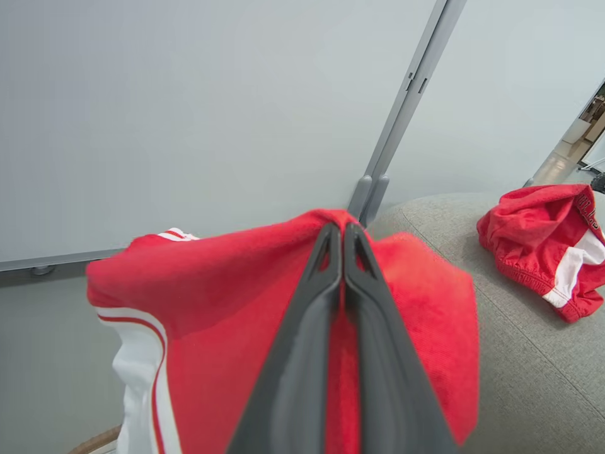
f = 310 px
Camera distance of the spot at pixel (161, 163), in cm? 52.3 centimetres
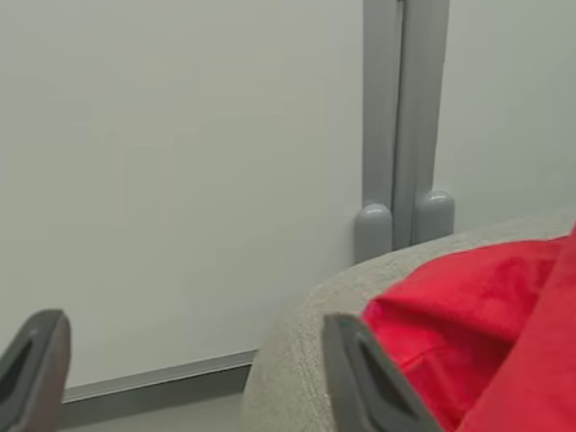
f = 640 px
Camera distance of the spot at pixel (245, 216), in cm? 63.2 centimetres
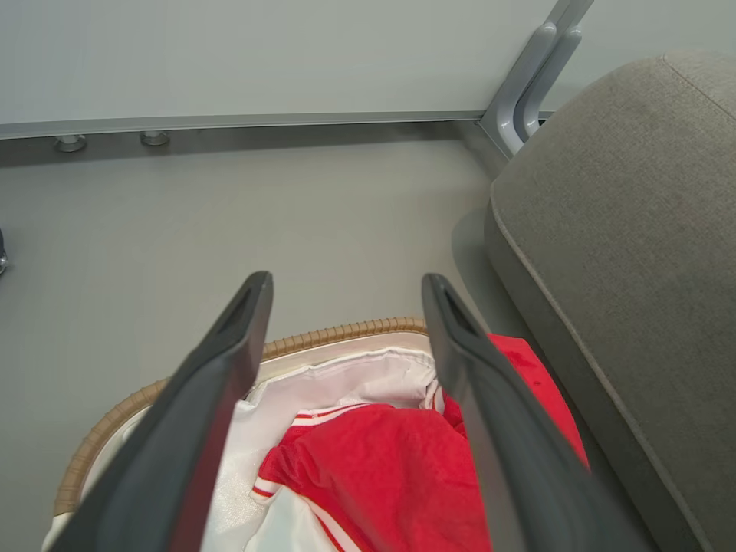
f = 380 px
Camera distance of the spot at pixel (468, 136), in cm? 73.4 centimetres
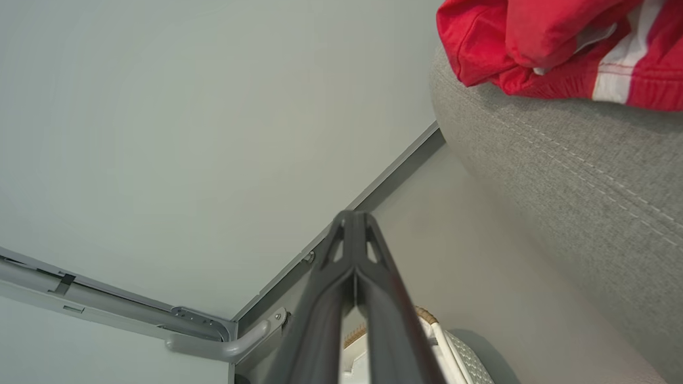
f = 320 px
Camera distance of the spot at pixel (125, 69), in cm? 50.7 centimetres
